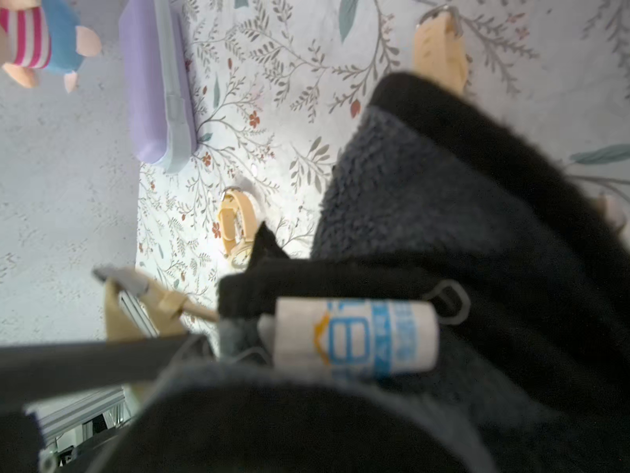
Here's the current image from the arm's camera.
What distance is there between the spot at <17, 77> and the spot at <612, 211>? (in centimetres) Digits only.
55.1
Is the distance from the camera to the spot at <600, 198> smaller than the distance from the camera to the spot at <208, 105>? Answer yes or no.
yes
How much more depth does the spot at <116, 105> have than the spot at <619, 84>? (in centimetres) Digits only.
32.8
If I'm looking through this camera, how far away is the spot at <17, 77>? (in centimetres) Digits only.
31.7
